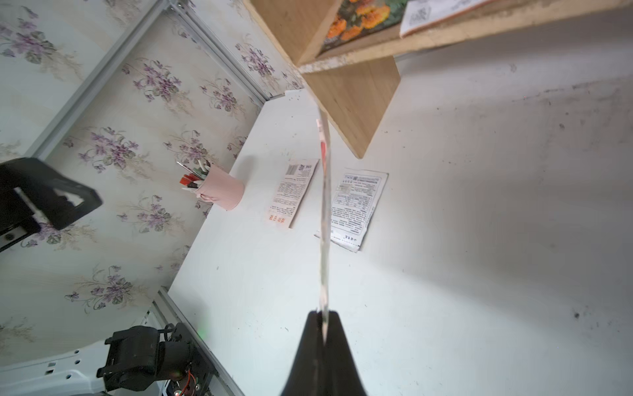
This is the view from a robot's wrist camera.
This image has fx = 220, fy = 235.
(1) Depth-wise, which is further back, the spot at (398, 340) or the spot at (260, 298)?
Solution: The spot at (260, 298) is farther.
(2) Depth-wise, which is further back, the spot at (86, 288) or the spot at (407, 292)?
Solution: The spot at (86, 288) is farther.
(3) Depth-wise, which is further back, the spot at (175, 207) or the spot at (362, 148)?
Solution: The spot at (175, 207) is farther.
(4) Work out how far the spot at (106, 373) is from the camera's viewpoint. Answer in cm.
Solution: I'd say 35.9 cm.
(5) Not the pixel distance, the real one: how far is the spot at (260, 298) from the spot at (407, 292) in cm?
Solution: roughly 28.9 cm
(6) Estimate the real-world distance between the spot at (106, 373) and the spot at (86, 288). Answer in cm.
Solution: The distance is about 36.0 cm.
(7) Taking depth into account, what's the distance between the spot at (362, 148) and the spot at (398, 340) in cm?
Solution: Approximately 31.2 cm.
